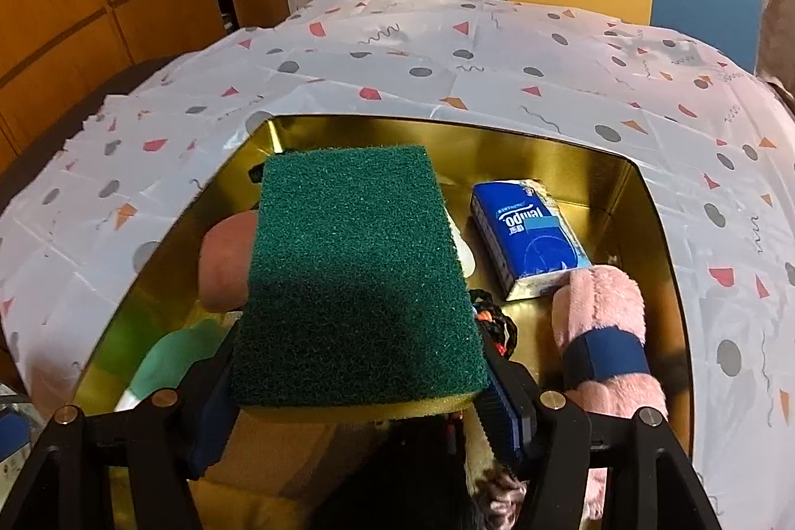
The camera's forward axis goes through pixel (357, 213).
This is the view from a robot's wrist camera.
How many millimetres is the green-and-yellow scrubbing sponge from the camera along each axis? The axes are x right, y up, z forward; give signed x, y, z. (-1, -13, 107)
